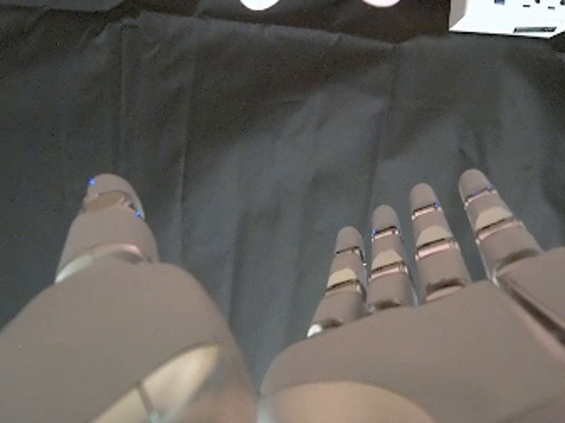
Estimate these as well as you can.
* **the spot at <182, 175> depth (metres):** 0.596
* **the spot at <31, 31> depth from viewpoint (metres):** 0.602
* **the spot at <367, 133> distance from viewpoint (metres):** 0.536
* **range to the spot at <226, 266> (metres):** 0.618
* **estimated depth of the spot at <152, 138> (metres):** 0.596
